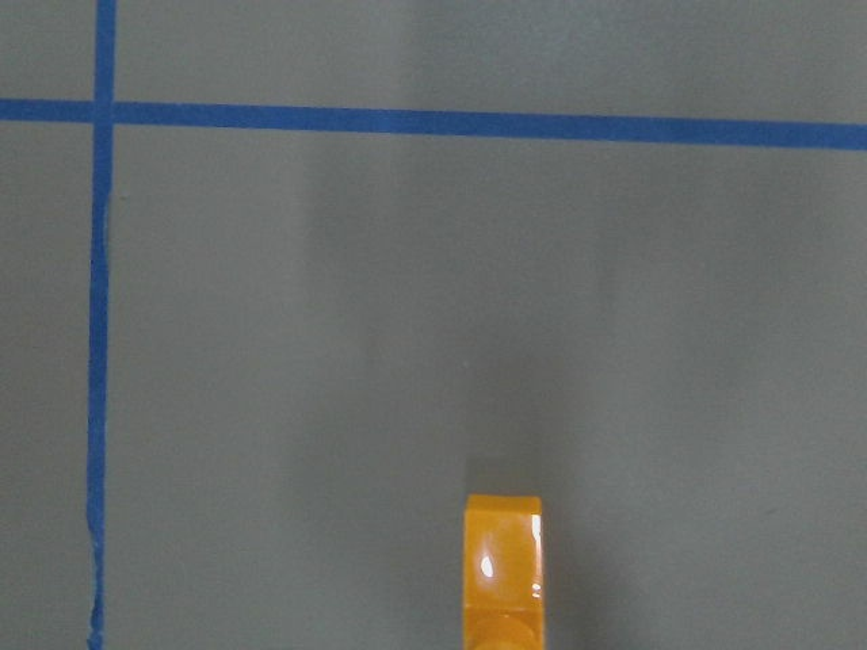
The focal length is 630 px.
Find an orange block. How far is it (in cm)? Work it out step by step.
Location: (504, 581)
Opposite edges: (463, 572), (542, 572)
Apparent size = 542 - 463 = 79 px
Real size ≈ 3.1 cm
Distance = focal length * real size / apparent size = 630 * 3.1 / 79 = 24.7 cm
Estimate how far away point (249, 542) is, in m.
0.292
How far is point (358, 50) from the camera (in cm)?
26.6
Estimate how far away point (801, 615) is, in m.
0.264
